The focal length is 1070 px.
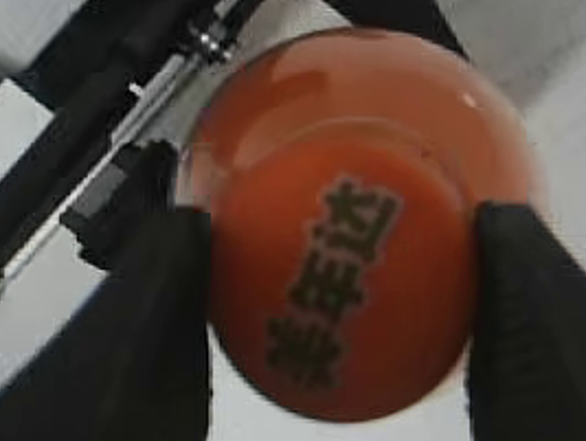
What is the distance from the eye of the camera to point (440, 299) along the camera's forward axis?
0.110 metres

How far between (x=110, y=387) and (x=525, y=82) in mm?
279

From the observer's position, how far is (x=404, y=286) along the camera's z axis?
10.9 centimetres

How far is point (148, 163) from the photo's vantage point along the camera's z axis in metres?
0.259

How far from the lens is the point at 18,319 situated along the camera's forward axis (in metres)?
0.365

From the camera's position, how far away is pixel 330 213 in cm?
10.8

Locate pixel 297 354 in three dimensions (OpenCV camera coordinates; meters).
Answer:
(0.001, 0.013, 0.111)

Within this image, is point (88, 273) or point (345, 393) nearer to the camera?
point (345, 393)

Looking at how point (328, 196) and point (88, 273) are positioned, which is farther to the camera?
point (88, 273)

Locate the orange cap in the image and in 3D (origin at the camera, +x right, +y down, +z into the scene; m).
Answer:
[336, 255], at (0.004, 0.003, 0.108)

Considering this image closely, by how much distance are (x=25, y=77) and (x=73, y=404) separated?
0.523ft

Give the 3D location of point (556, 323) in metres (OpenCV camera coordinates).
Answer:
(0.022, 0.009, 0.092)

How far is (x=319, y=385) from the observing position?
11.2cm

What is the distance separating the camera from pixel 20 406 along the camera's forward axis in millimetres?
84

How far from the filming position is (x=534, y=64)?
343mm

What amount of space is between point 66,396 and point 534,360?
0.038 meters

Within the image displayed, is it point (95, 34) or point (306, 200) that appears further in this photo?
point (95, 34)
